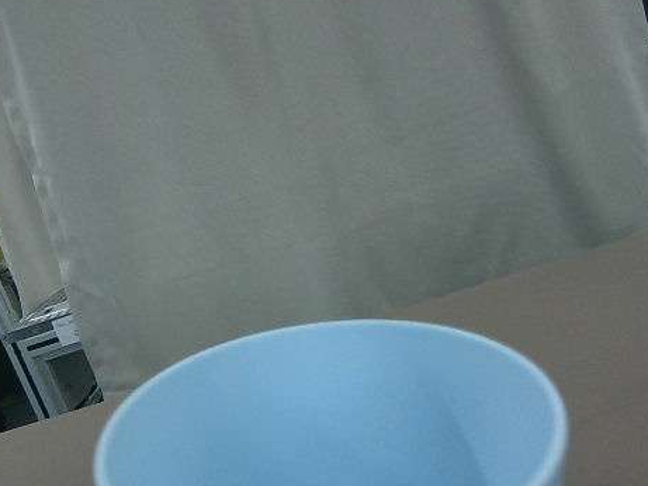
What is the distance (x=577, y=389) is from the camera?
1.110 ft

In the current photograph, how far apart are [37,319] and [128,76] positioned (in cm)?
46.2

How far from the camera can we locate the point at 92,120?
1040mm

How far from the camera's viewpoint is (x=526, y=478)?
0.142 meters

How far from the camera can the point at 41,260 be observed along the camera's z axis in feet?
4.189

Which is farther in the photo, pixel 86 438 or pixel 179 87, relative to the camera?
pixel 179 87

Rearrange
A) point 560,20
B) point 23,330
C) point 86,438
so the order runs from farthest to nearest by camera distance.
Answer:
1. point 23,330
2. point 560,20
3. point 86,438

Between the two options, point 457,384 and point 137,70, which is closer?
point 457,384

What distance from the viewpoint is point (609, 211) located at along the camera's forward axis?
42.12 inches

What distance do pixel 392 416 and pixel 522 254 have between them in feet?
3.198

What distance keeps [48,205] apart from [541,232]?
2.671ft

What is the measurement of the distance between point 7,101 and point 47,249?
1.120 feet

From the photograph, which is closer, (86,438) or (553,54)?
(86,438)

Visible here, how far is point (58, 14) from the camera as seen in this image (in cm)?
101.2

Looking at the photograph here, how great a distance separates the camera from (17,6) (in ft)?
3.302

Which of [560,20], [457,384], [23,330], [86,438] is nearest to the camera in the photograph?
[457,384]

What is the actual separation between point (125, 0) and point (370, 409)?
0.992 m

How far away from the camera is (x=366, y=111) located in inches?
41.87

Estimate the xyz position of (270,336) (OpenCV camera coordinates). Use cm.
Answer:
(-1.5, 2.6, 18.1)

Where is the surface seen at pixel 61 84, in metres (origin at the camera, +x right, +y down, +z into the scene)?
(-0.418, -0.252, 1.028)

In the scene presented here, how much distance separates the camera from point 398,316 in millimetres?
517

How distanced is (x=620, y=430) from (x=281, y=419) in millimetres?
189

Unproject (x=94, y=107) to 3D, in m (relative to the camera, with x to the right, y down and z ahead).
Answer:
(-0.367, -0.218, 1.038)
